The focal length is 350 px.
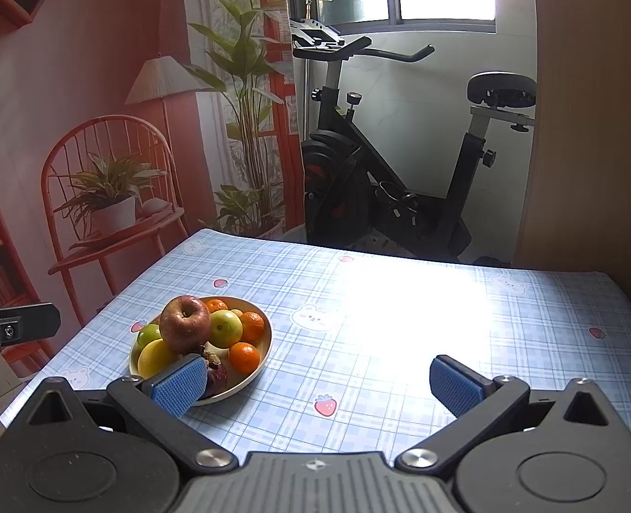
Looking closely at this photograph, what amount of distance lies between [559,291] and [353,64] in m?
1.28

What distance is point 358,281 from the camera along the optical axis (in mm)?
559

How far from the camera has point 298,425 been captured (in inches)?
13.24

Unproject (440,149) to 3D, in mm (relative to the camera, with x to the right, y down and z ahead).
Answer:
(496, -432, 1298)

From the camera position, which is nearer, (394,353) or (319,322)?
(394,353)

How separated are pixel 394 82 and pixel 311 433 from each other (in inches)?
53.25

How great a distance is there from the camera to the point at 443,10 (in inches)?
44.81

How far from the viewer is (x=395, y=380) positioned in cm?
37.9

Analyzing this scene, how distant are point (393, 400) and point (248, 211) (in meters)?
0.96

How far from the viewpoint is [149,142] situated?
885 millimetres

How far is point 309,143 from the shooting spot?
1.35 metres

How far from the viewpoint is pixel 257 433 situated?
0.33 meters

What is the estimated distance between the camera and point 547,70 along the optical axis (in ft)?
1.48

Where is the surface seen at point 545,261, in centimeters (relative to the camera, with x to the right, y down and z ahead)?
(46.2, 0.5, 60.0)

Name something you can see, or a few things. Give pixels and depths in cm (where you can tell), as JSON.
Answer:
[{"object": "shallow metal bowl", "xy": [266, 344], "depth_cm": 42.4}, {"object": "table", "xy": [413, 318], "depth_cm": 47.1}, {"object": "exercise bike", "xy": [389, 163]}, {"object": "red apple", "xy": [185, 322], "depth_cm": 35.4}]

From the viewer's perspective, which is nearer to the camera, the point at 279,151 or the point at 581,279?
the point at 581,279

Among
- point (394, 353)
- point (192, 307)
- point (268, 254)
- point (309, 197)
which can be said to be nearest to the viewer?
point (192, 307)

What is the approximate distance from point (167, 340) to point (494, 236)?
4.267 ft
